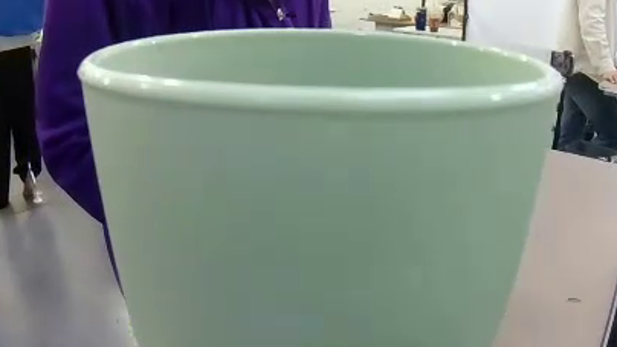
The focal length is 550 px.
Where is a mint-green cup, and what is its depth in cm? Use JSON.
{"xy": [318, 193], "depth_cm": 5.8}
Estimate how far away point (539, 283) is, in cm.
60.0
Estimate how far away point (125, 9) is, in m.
0.522
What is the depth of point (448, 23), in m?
4.071
